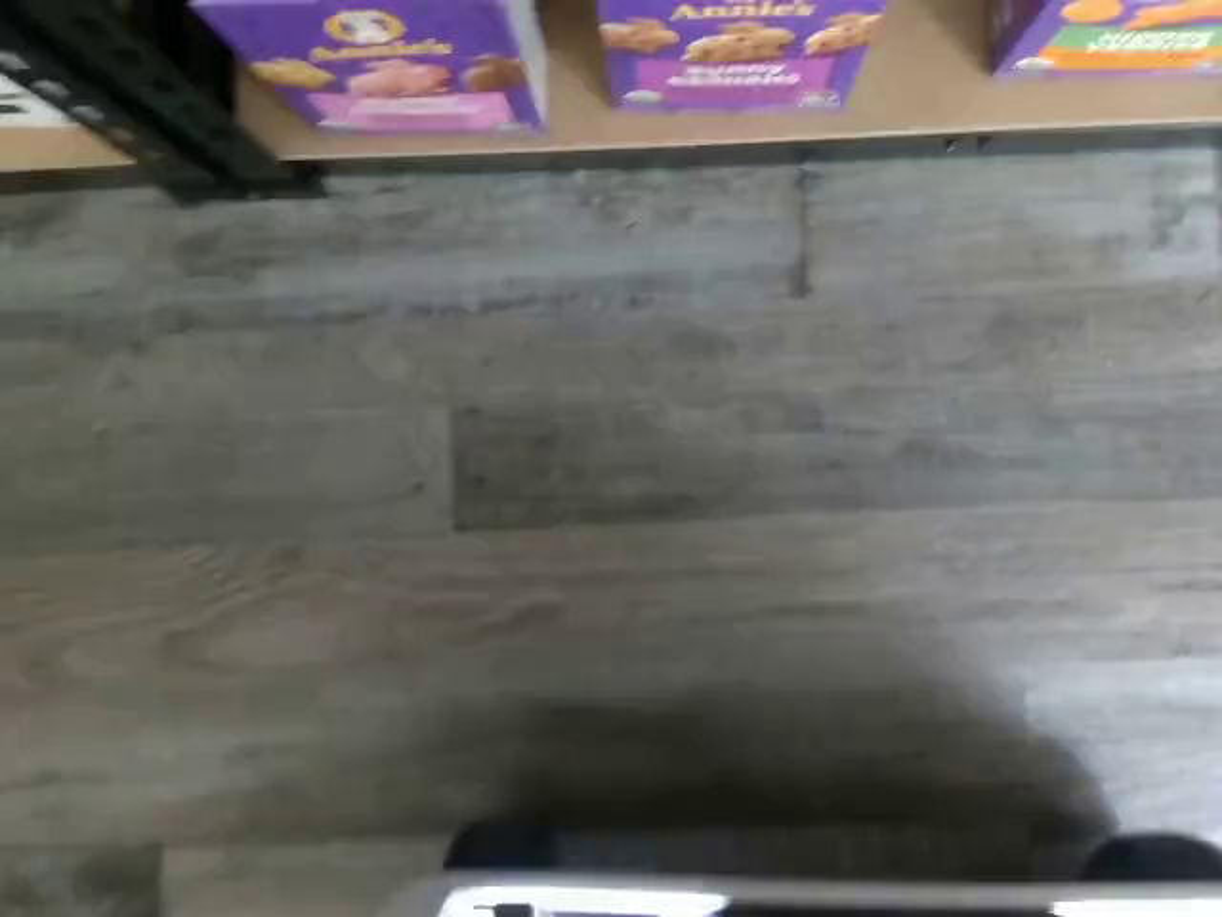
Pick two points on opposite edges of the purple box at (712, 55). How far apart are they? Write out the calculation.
Physical span ≈ 13.6 cm
Endpoints: (606, 55), (863, 55)
Span in the image = 863 − 606 = 257 px
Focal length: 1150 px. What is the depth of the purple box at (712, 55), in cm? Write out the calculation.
Depth = focal length × physical span ÷ span in the image = 1150 × 13.6 ÷ 257 = 60.9 cm
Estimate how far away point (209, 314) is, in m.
0.781
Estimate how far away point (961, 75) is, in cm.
69.2
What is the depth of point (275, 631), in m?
0.768
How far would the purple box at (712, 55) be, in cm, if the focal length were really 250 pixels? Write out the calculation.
Depth = focal length × physical span ÷ span in the image = 250 × 13.6 ÷ 257 = 13.2 cm
